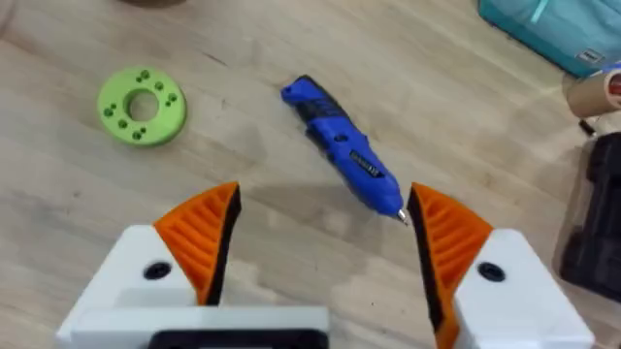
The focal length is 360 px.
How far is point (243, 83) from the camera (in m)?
0.44
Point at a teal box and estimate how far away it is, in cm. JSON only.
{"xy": [554, 35], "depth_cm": 48.9}
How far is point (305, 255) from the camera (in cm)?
44.4
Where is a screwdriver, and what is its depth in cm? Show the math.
Location: (344, 159)
Endpoints: (293, 81), (406, 223)
Apparent span = sqrt((406 - 293)**2 + (223 - 81)**2) = 181 px
True span ~ 22.8 cm
Depth = focal length * true span / apparent span = 360 * 22.8 / 181 = 45.3 cm
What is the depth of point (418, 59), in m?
0.49
